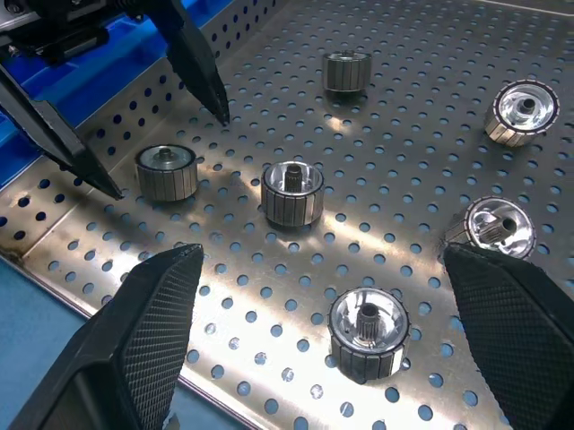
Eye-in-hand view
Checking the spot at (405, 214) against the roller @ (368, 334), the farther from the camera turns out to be the spot at (405, 214).
